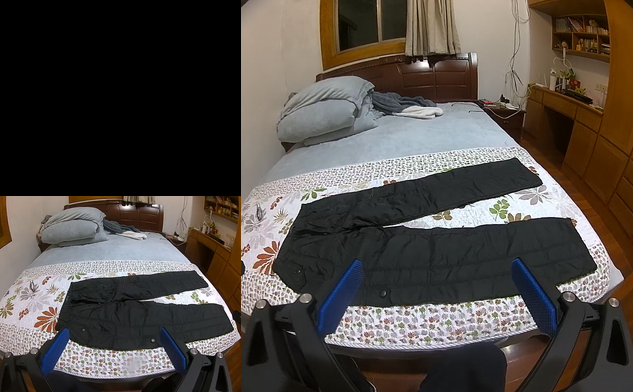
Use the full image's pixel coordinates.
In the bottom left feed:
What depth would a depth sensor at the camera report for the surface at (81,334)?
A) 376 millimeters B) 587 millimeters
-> A
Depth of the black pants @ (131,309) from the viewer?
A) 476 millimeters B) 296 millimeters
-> A
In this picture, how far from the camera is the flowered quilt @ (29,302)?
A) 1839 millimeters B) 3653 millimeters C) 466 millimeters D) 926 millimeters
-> C
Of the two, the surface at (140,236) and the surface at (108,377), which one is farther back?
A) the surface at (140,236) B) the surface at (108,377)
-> A
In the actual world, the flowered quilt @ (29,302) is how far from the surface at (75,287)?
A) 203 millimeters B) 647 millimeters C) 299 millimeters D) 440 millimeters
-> C
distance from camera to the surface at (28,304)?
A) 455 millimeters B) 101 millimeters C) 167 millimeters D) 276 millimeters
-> A
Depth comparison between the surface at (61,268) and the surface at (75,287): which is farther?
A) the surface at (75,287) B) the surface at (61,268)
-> B
